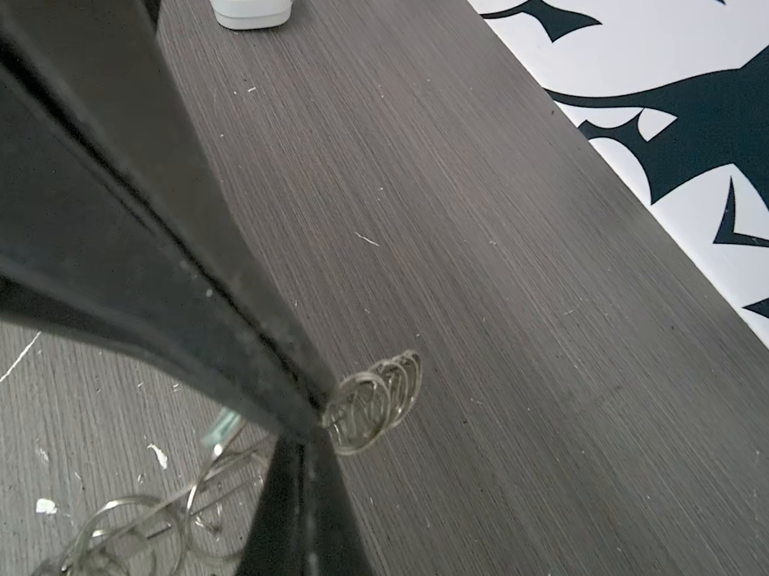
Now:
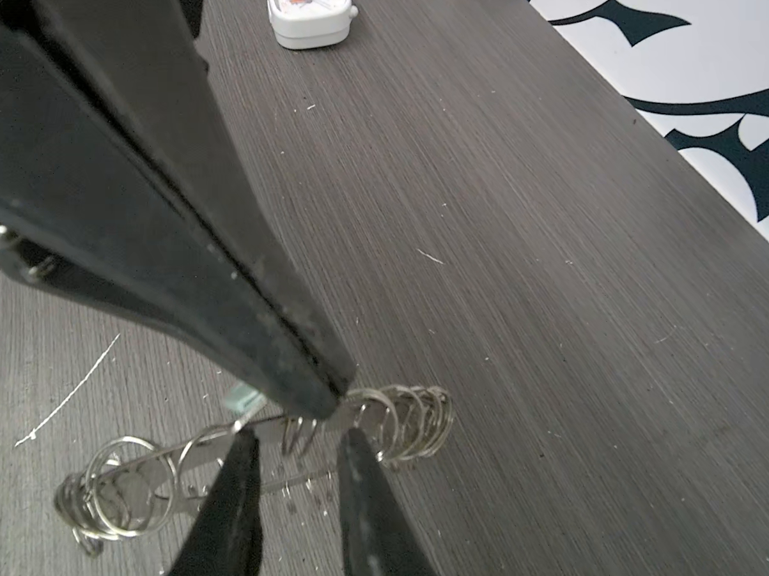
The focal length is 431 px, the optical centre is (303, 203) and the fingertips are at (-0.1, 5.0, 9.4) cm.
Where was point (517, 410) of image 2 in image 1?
[444, 381]
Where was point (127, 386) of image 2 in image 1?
[55, 378]
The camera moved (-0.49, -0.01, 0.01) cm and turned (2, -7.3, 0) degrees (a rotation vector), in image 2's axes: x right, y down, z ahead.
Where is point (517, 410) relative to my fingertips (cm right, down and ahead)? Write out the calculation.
In image 1: (444, 381)
Lens distortion: small
Without the rotation = (444, 381) rotated by (-2, 7.3, 0) degrees = (511, 409)
Parallax in x = 511 − 517 = -6 px, too small to triangulate
Estimated depth ≈ 29.8 cm
Right of the camera ≈ 14.9 cm
Down from the camera ≈ 13.5 cm
Offset = (right, down, depth) − fingertips = (14.9, 13.5, 29.8) − (-0.1, 5.0, 9.4) = (15.0, 8.5, 20.4) cm
Is that point where the fingertips would close? no
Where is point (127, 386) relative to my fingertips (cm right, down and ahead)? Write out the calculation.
In image 1: (55, 378)
Lens distortion: small
Without the rotation = (55, 378) rotated by (-2, 7.3, 0) degrees = (121, 384)
Parallax in x = 121 − 127 = -6 px, too small to triangulate
Estimated depth ≈ 28.1 cm
Right of the camera ≈ -11.4 cm
Down from the camera ≈ 11.1 cm
Offset = (right, down, depth) − fingertips = (-11.4, 11.1, 28.1) − (-0.1, 5.0, 9.4) = (-11.3, 6.1, 18.7) cm
Is that point where the fingertips would close? no
